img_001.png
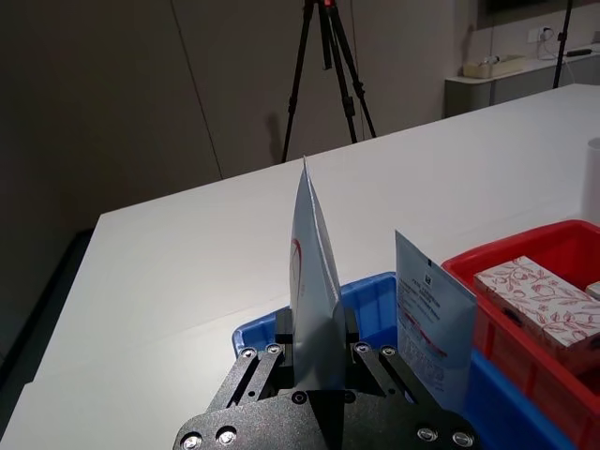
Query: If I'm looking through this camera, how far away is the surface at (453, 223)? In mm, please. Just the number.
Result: 590
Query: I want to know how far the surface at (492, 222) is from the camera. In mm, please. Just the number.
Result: 570
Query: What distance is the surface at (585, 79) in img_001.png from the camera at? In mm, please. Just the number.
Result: 2568
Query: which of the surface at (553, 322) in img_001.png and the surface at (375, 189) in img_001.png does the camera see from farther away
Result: surface at (375, 189) in img_001.png
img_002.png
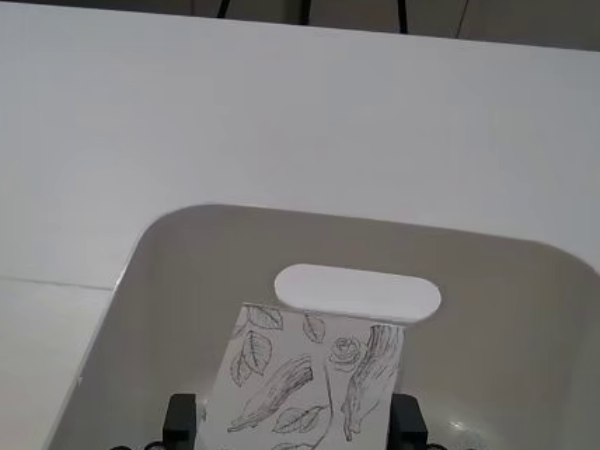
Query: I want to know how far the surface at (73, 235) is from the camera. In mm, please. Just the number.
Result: 421
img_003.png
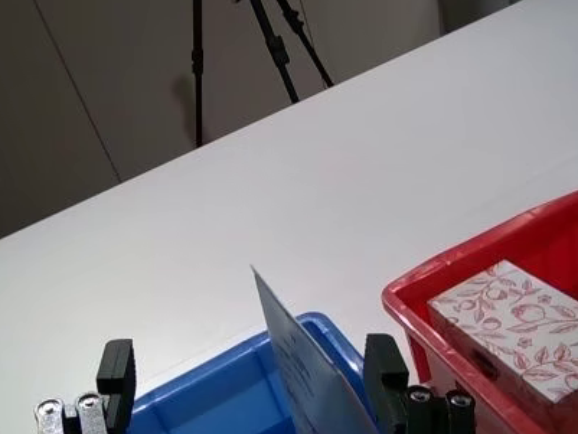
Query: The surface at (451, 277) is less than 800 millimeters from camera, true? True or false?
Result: true
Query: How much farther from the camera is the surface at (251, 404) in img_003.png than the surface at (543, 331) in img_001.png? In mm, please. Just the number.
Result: 97
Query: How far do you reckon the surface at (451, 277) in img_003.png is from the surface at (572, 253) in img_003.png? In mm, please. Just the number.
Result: 105
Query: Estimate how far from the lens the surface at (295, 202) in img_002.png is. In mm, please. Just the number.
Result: 471
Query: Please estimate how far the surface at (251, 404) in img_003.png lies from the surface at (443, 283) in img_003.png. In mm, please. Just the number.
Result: 158
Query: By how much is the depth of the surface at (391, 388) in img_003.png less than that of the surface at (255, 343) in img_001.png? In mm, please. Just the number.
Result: 199
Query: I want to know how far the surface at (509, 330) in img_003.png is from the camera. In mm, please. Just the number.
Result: 342
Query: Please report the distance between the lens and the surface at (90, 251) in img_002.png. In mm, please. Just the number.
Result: 410
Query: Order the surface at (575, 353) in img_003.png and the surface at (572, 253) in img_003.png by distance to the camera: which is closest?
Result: surface at (575, 353) in img_003.png
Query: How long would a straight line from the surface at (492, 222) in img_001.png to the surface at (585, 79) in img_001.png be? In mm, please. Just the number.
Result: 2830
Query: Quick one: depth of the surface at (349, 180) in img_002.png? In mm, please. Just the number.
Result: 505
